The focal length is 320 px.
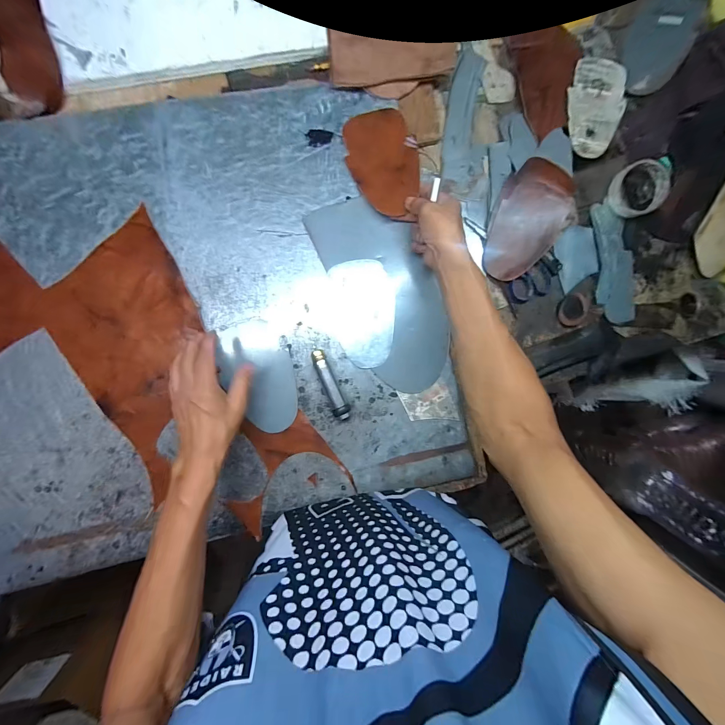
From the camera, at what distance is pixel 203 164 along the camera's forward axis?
0.46 m

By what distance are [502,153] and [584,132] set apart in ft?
0.45

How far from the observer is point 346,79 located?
46.2 cm

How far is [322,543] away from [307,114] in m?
0.58

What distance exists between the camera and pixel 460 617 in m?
0.23

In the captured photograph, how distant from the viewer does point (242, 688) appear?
212mm

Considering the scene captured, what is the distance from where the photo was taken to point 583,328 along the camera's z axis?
53.6 centimetres

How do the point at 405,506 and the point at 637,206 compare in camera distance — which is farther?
the point at 637,206

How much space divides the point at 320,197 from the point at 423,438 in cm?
39.7

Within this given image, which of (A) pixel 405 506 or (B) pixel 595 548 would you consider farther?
(A) pixel 405 506

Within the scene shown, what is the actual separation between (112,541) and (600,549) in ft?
1.92

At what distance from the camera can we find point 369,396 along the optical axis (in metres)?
0.48

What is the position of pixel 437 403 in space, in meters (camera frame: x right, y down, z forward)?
(0.115, 0.063, 0.487)

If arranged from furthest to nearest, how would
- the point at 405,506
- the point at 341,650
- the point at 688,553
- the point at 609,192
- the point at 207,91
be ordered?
the point at 688,553, the point at 609,192, the point at 207,91, the point at 405,506, the point at 341,650

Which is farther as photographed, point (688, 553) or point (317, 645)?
point (688, 553)

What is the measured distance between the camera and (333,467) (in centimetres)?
48.0

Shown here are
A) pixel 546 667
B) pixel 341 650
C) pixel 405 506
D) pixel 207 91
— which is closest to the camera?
pixel 546 667

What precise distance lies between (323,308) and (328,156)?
0.756 ft

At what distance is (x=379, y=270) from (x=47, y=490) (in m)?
0.56

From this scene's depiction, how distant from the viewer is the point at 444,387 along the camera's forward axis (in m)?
0.49

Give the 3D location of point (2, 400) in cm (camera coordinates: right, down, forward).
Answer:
(-49.6, 5.2, 43.7)

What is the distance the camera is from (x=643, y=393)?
74.8cm

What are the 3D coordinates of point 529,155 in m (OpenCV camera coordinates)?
(0.267, -0.331, 0.508)
